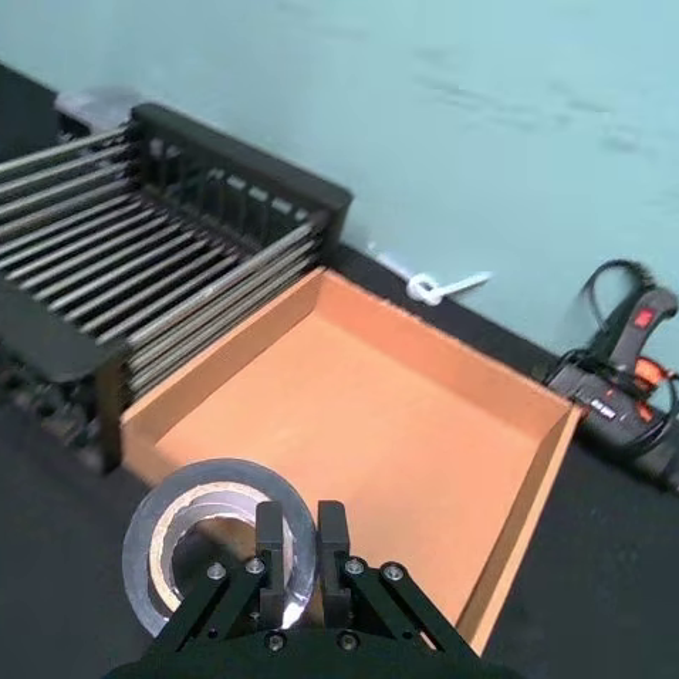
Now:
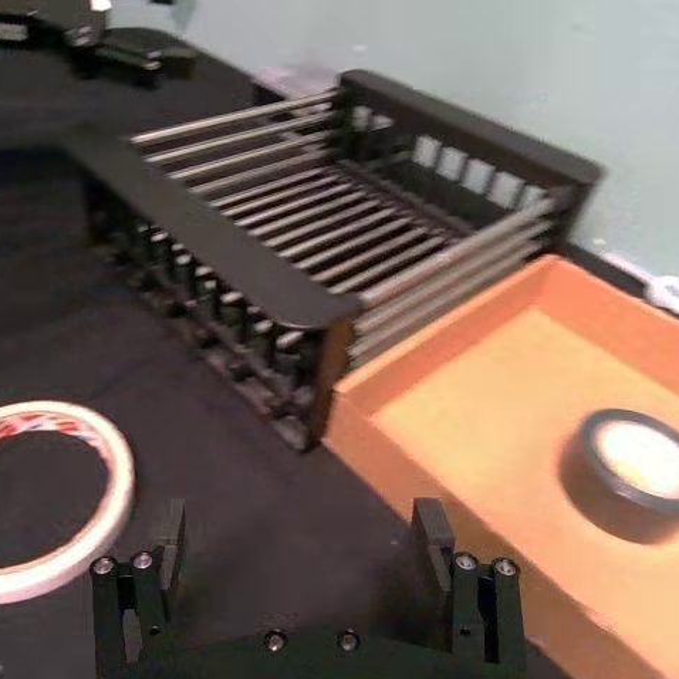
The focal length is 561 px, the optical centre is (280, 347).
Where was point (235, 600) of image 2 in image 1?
[42, 615]
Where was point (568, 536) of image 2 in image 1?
hidden
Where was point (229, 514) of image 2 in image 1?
[36, 542]
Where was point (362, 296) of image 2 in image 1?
[132, 338]
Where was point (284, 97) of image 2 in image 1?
[85, 127]
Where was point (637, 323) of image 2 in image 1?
[386, 321]
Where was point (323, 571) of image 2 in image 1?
[121, 576]
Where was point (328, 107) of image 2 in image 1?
[123, 140]
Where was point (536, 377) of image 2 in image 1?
[311, 376]
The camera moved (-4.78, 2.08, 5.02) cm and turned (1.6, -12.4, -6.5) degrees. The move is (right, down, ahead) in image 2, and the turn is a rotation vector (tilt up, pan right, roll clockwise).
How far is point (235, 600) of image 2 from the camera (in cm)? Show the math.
In image 1: (42, 615)
Lens distortion: small
Corrected for the turn = (42, 615) rotated by (-1.6, 12.4, 6.5) degrees = (146, 595)
Shift in x = 146 − 235 = -89 px
Pixels from centre = 146 − 280 = -134 px
Depth = (focal length × move right − pixels from centre × move ahead) / shift = (561 × (-4.78) − (-134) × 5.02) / (-89) = (-2681.58 − (-672.68)) / (-89) = -2008.9 / (-89) = 22.6 cm
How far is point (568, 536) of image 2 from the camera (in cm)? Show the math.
In image 1: hidden, so can't triangulate
Depth by eye ≈ 25.0 cm
